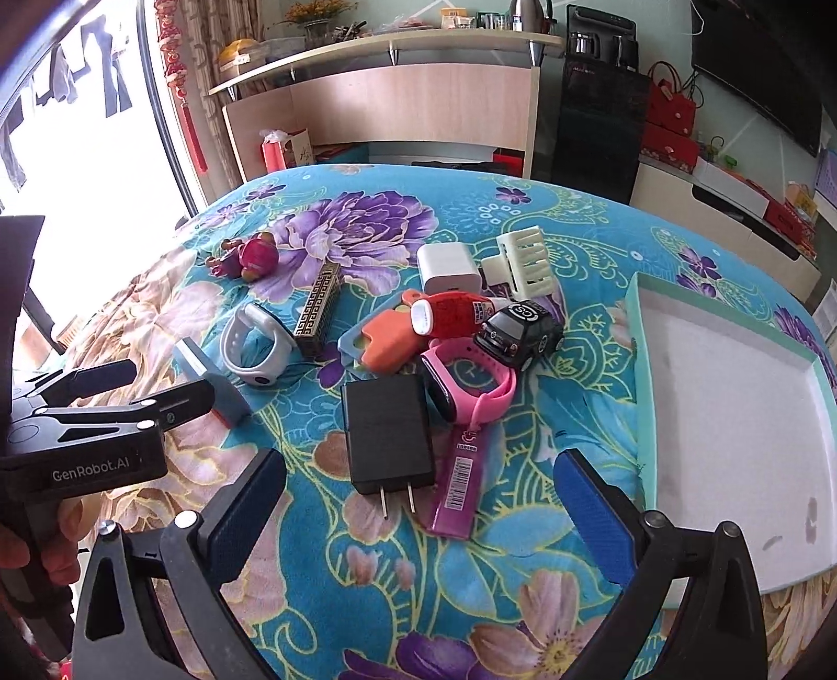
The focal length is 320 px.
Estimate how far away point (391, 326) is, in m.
0.19
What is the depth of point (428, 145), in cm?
139.6
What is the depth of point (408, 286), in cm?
24.8
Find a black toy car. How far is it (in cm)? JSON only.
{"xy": [521, 331], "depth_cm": 16.4}
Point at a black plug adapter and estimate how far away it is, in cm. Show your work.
Pixel: (385, 411)
Endpoints: (380, 378), (395, 491)
Size in the image = √((395 - 380)² + (491 - 378)²) = 114 px
Real size ≈ 5.5 cm
Distance = focal length · real size / size in the image = 320 · 5.5 / 114 = 15.4 cm
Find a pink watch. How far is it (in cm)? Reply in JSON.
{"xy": [460, 407], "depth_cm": 14.9}
